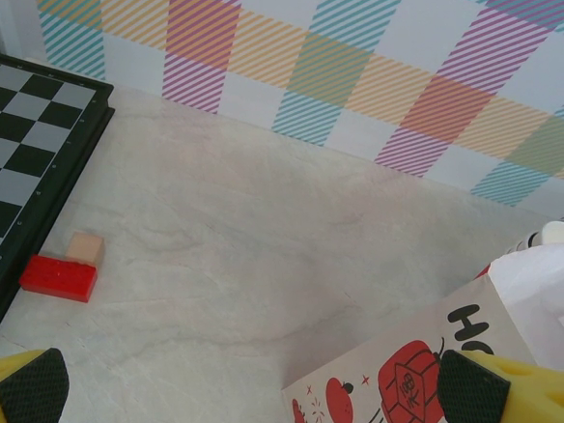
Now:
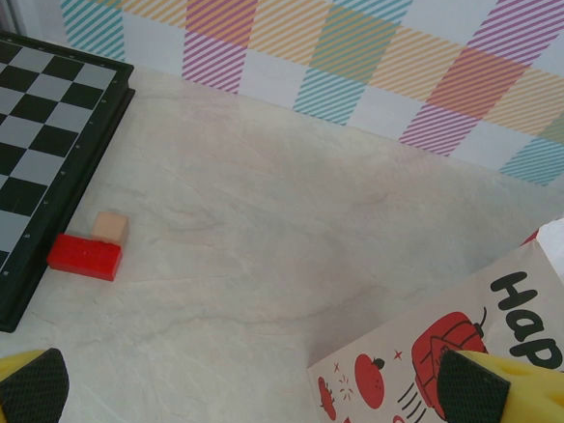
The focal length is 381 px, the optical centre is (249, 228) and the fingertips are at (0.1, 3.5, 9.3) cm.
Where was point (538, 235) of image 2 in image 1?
[489, 270]
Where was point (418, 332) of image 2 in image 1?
[384, 359]
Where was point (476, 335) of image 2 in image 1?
[435, 364]
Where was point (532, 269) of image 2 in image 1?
[484, 303]
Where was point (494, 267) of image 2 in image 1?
[451, 298]
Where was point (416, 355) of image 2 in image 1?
[382, 381]
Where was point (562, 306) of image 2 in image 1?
[510, 339]
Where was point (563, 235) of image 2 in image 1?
[513, 268]
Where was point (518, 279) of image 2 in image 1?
[471, 311]
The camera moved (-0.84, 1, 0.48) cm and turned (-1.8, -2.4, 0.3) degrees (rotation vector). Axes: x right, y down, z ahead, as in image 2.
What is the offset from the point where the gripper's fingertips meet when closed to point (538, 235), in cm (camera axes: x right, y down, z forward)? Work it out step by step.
Same point in image 1: (489, 270)
Lens distortion: small
With the camera's turn undone = (489, 270) rotated by (1.8, 2.4, -0.3) degrees = (511, 258)
Disparity in x = 511 − 538 = -27 px
Pixels from centre = 511 − 249 = 262 px
Depth = (focal length × move right − pixels from centre × move ahead) ÷ disparity = (381 × (-0.84) − 262 × 0.48) ÷ (-27) = (-320.04 − 125.76) ÷ (-27) = -445.8 ÷ (-27) = 16.5 cm
Right of the camera ≈ 12.7 cm
Down from the camera ≈ 0.3 cm
From the fingertips = (right, down, depth) − fingertips = (12.7, 0.3, 16.5) − (0.1, 3.5, 9.3) = (12.6, -3.2, 7.2) cm
Would closing now pinch that exact spot? no
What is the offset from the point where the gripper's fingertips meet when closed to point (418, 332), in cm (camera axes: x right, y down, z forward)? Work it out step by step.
Same point in image 1: (384, 359)
Lens distortion: small
With the camera's turn undone = (384, 359) rotated by (1.8, 2.4, -0.3) degrees = (401, 347)
Disparity in x = 401 − 418 = -17 px
Pixels from centre = 401 − 249 = 152 px
Depth = (focal length × move right − pixels from centre × move ahead) ÷ disparity = (381 × (-0.84) − 152 × 0.48) ÷ (-17) = (-320.04 − 72.96) ÷ (-17) = -393 ÷ (-17) = 23.1 cm
Right of the camera ≈ 10.4 cm
Down from the camera ≈ 6.4 cm
From the fingertips = (right, down, depth) − fingertips = (10.4, 6.4, 23.1) − (0.1, 3.5, 9.3) = (10.3, 2.9, 13.8) cm
Would closing now pinch that exact spot? no
